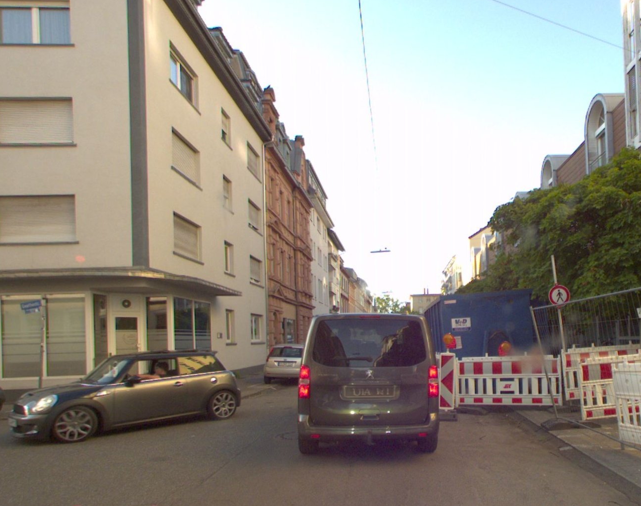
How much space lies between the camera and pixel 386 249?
32321 millimetres

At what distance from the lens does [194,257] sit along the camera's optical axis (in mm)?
18590

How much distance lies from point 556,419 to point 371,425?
11.4 feet

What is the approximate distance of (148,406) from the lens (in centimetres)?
884

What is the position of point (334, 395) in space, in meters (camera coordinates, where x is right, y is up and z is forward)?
(0.19, -1.71, 5.80)

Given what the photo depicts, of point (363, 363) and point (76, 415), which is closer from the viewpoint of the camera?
point (363, 363)

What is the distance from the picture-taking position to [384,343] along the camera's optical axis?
19.2ft

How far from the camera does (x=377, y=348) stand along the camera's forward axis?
5.88m

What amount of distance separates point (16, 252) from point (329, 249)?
41166 mm

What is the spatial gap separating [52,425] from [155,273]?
24.6 ft

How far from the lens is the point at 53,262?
15.1 metres

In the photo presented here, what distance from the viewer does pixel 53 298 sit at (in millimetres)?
15102

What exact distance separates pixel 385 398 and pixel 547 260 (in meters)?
5.74

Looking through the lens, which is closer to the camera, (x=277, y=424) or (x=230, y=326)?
(x=277, y=424)

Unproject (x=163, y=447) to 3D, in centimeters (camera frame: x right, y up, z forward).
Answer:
(-223, -281, 722)

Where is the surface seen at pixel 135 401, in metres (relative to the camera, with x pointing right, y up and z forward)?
(-3.06, -2.52, 8.67)

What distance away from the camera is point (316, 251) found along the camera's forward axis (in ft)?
142

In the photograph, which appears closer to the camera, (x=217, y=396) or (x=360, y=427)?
(x=360, y=427)

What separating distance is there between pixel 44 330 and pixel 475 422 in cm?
1233

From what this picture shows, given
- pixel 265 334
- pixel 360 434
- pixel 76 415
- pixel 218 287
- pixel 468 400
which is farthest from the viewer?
pixel 265 334

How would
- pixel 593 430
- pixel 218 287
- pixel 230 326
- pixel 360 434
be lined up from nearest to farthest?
pixel 360 434 < pixel 593 430 < pixel 218 287 < pixel 230 326

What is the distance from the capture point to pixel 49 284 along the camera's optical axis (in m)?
15.0

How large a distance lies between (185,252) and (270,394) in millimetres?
6006
